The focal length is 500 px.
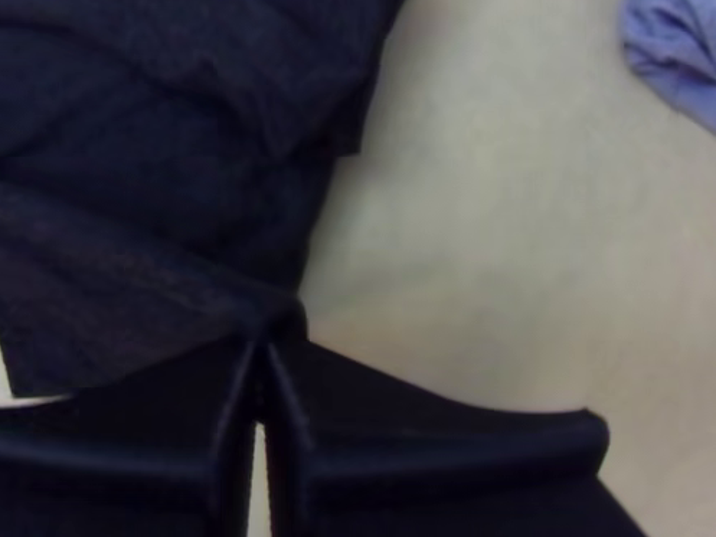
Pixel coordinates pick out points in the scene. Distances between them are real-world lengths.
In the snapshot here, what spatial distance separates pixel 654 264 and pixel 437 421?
0.216m

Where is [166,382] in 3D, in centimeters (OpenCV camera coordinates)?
(-2.6, 1.6, 6.4)

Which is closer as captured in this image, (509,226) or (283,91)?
(283,91)

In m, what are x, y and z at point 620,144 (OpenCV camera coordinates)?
(0.135, -0.057, 0.220)

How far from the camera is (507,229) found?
0.703 feet

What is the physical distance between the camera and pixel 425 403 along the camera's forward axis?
58mm

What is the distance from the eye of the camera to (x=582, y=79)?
22.3 centimetres

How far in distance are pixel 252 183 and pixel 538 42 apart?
162 mm

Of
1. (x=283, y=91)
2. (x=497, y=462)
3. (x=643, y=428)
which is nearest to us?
(x=497, y=462)

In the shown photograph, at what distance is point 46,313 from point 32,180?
6.6 centimetres

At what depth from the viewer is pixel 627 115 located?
222 mm

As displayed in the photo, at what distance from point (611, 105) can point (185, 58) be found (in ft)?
0.690

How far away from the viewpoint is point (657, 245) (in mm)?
216

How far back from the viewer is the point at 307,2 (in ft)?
0.627

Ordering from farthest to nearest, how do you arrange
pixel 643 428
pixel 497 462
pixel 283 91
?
pixel 643 428 > pixel 283 91 > pixel 497 462

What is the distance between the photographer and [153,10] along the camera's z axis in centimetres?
19.6

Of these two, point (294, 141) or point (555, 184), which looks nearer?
point (294, 141)

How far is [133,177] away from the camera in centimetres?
19.8

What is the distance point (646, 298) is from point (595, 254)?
3.7 centimetres

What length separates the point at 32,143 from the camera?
0.647ft

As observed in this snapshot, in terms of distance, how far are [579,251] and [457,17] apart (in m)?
0.128

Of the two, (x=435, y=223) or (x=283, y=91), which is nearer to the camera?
(x=283, y=91)

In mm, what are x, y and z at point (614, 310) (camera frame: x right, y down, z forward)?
(122, 22, 212)
